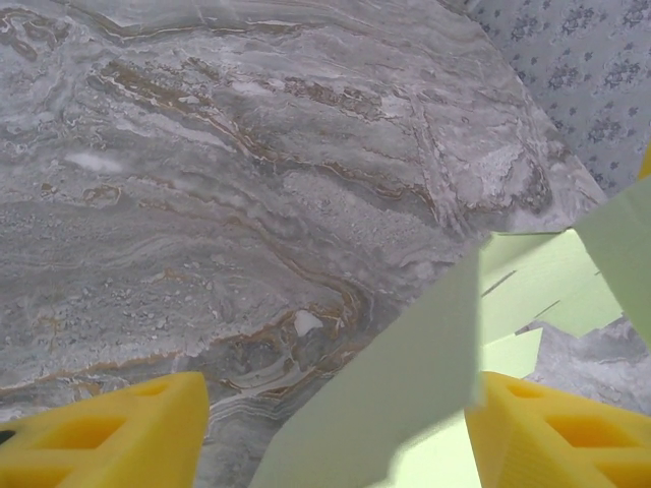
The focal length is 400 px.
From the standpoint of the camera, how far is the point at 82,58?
0.30 meters

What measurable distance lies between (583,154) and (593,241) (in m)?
0.71

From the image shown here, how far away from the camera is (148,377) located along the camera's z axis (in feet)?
0.74

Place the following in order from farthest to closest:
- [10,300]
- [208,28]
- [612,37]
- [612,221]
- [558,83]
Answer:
[558,83] → [612,37] → [208,28] → [10,300] → [612,221]

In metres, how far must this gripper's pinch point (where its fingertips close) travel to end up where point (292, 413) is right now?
0.18

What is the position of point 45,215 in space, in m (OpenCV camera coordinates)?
(-0.171, -0.018, 0.237)

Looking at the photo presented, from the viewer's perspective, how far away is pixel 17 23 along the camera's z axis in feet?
0.93

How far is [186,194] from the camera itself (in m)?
0.29

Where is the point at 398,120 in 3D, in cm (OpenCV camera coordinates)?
(7.7, -14.1, 45.1)

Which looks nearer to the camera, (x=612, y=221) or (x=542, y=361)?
(x=612, y=221)

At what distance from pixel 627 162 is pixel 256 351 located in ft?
2.27

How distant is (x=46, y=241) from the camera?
23.1 cm

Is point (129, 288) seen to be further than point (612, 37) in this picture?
No

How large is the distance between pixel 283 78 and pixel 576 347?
412 mm

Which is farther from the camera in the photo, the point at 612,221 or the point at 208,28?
the point at 208,28

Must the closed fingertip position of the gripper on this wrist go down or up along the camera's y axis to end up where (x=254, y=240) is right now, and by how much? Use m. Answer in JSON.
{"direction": "up", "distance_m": 0.038}

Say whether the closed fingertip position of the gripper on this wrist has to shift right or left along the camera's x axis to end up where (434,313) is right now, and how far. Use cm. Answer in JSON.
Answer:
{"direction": "right", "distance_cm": 2.4}

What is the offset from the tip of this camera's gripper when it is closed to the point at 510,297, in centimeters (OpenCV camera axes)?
(6.7, -1.5, 5.7)

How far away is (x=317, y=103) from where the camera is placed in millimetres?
400

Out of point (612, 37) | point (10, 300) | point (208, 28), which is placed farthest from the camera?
point (612, 37)

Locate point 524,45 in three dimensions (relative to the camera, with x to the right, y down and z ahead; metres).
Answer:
(0.352, -0.362, 0.718)

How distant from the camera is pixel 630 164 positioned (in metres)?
0.64

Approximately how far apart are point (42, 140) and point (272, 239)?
16.3cm

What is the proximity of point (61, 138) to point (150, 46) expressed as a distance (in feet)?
0.40

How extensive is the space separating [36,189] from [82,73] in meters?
0.11

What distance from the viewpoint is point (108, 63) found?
0.30m

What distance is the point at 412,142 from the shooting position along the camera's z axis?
1.459 feet
